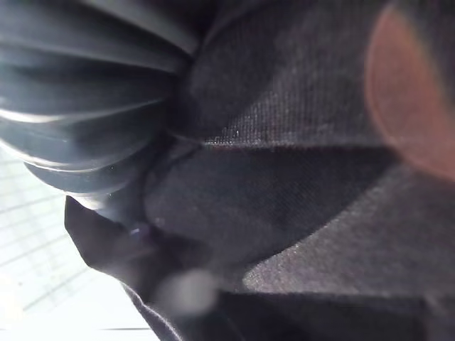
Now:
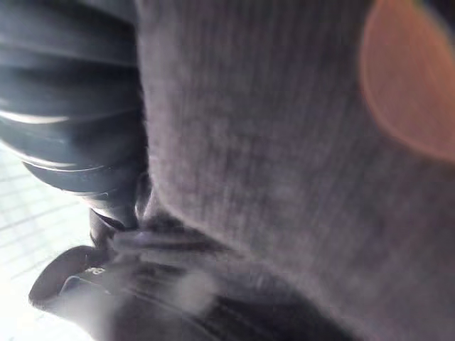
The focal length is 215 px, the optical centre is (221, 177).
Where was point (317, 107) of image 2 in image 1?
moved
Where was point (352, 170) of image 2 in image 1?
moved
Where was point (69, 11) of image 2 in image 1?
on the gripper
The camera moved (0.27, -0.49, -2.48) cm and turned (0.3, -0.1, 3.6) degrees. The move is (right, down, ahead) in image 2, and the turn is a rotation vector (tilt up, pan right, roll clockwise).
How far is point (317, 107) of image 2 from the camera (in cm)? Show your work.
Same point in image 1: it moved, so can't triangulate
Depth by eye ~ 6.9 cm
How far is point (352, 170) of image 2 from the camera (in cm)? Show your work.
Same point in image 1: it moved, so can't triangulate
Depth by eye ~ 7.5 cm
